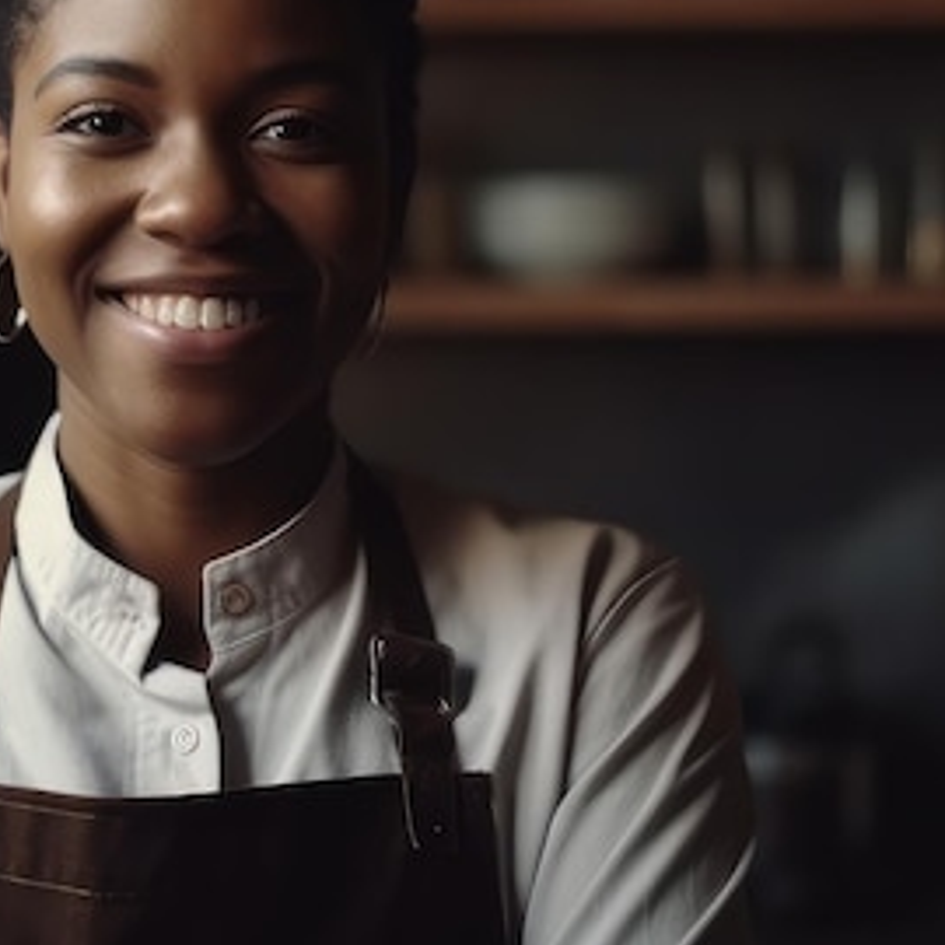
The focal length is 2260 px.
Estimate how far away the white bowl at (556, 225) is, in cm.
324.0
